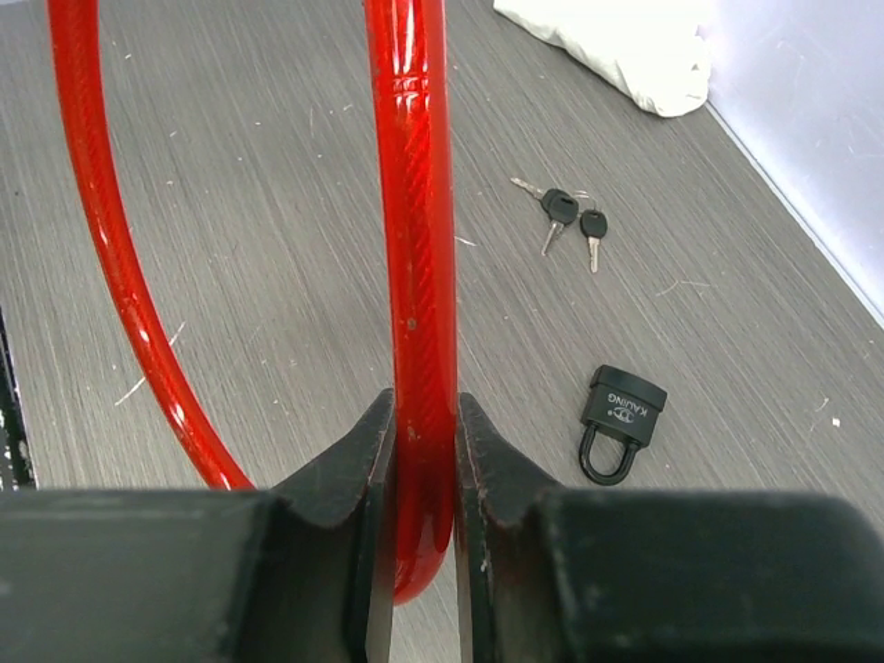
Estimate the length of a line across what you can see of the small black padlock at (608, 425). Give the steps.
Real size ≈ 5.4 cm
Opposite edges: (581, 415), (648, 442)
Size in pixels = √((648 − 581)² + (442 − 415)²) = 72 px
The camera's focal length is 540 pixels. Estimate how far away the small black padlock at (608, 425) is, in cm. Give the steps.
Distance from the camera = focal length × real size / size in pixels = 540 × 5.4 / 72 = 40.5 cm
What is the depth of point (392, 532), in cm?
10.2
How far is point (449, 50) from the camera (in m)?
0.583
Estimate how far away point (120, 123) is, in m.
0.506
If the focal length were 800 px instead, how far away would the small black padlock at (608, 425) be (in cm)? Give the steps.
Distance from the camera = focal length × real size / size in pixels = 800 × 5.4 / 72 = 60.0 cm
